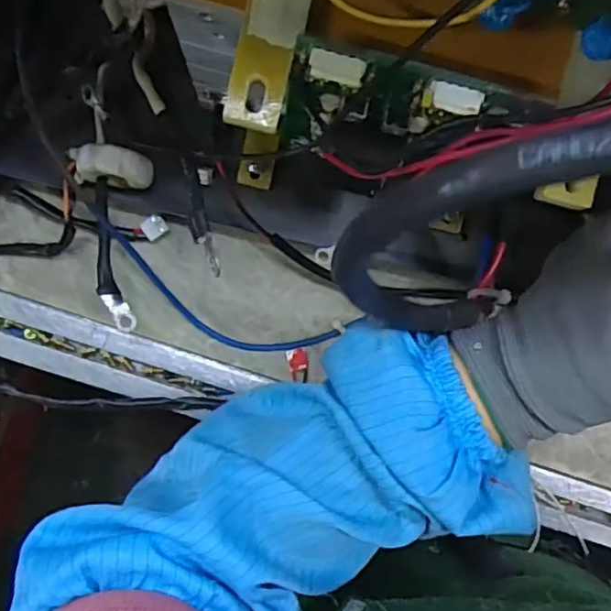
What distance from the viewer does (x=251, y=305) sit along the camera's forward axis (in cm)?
42.3

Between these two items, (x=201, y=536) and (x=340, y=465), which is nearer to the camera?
(x=201, y=536)

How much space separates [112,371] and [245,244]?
4.83 inches

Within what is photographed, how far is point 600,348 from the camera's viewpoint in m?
0.224

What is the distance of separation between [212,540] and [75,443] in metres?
0.975

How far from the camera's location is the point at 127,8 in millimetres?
329

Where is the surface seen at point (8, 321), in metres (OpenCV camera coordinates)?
(-0.192, 0.011, 0.415)

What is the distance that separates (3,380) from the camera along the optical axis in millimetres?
399

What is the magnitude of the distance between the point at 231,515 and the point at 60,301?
229 mm

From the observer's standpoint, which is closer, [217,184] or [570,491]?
[217,184]

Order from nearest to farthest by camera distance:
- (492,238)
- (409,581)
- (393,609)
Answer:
(393,609), (492,238), (409,581)

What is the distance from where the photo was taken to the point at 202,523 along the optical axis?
0.239 m

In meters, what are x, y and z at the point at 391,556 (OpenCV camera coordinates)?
(0.054, 0.157, 0.384)

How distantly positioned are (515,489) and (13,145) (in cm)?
33.3

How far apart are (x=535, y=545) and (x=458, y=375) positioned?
0.199 meters

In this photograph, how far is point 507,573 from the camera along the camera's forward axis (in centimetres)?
32.9

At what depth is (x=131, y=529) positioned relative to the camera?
243mm

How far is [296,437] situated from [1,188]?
249 millimetres

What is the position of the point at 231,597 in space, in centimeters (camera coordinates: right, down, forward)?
(-3.0, 11.6, 24.7)

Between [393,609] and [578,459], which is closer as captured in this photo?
[393,609]

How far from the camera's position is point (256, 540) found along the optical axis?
0.832ft

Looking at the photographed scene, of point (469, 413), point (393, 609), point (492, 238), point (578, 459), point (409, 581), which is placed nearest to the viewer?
point (393, 609)

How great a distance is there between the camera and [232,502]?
248mm
